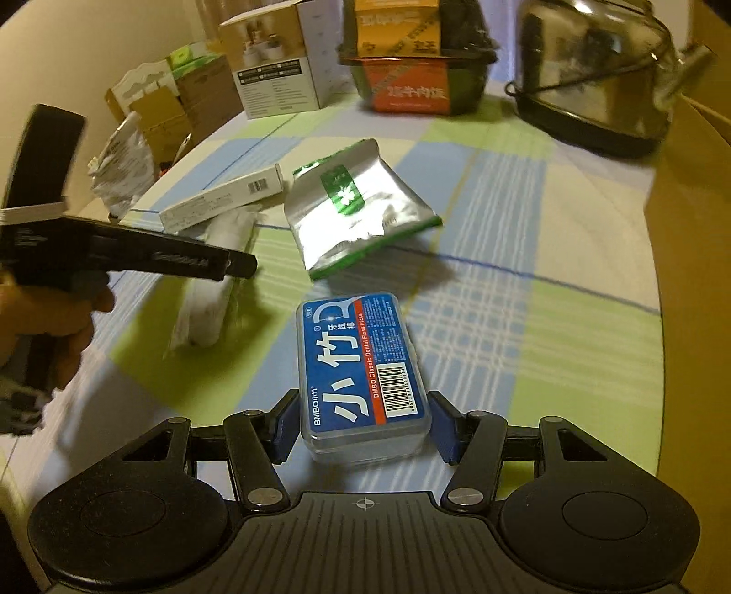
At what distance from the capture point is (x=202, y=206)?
0.943 ft

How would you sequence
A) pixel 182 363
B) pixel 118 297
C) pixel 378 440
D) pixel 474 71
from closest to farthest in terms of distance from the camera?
pixel 378 440
pixel 182 363
pixel 118 297
pixel 474 71

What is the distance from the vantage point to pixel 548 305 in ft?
0.65

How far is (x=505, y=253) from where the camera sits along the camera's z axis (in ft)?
0.75

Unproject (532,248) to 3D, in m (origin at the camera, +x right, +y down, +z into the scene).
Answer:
(0.124, -0.050, 0.228)

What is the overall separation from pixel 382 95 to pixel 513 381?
0.39 meters

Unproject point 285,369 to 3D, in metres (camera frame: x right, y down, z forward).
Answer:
(-0.048, 0.032, 0.200)

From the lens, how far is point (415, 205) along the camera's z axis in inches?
7.61

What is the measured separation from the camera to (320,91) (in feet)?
1.44

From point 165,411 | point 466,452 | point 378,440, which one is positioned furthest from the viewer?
point 165,411

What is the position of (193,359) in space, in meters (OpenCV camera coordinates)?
(-0.118, 0.030, 0.213)

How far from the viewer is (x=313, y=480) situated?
6.19 inches

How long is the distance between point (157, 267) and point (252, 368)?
86mm

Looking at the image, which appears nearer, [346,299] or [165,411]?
[346,299]

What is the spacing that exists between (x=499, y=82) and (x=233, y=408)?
2.025ft

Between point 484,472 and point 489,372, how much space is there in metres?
0.12

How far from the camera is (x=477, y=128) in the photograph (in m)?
0.35

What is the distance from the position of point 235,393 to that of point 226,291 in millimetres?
79

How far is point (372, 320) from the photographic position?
15.1 cm

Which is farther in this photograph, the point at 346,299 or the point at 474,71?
the point at 474,71

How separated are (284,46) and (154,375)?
0.45 meters

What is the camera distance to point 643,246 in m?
0.21

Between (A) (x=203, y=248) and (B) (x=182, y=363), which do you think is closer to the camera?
(A) (x=203, y=248)
